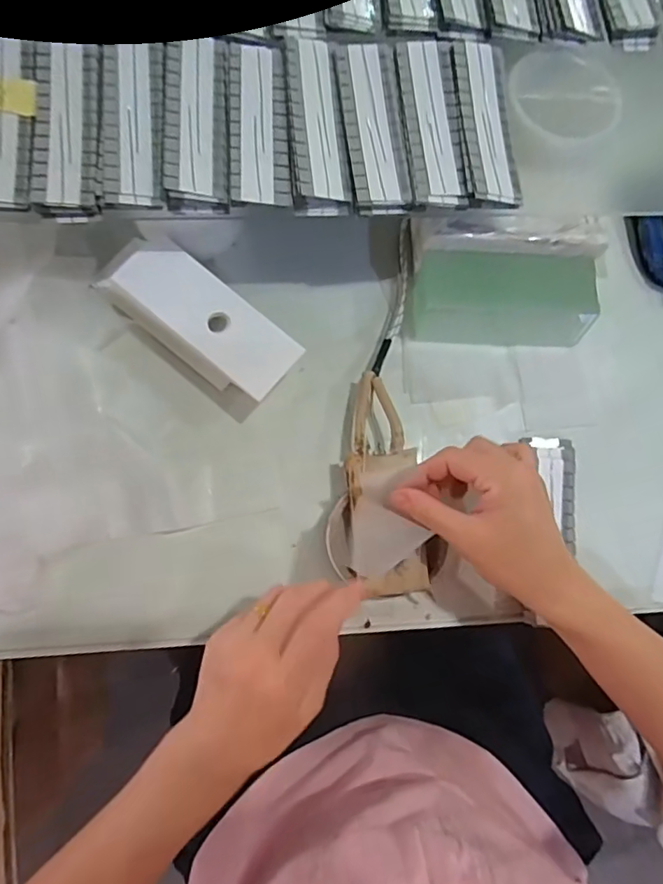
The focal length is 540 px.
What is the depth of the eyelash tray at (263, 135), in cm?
37.7
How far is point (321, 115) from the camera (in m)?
0.376
